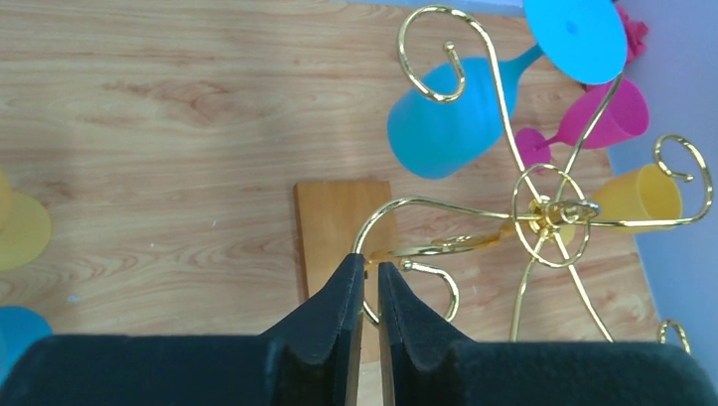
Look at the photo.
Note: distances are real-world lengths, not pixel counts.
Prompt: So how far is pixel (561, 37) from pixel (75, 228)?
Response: Around 44.2 cm.

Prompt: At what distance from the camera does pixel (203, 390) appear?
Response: Around 3.2 cm.

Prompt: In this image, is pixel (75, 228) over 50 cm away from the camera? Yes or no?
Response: No.

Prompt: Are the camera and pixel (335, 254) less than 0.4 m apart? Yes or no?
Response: No.

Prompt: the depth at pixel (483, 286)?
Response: Around 58.1 cm.

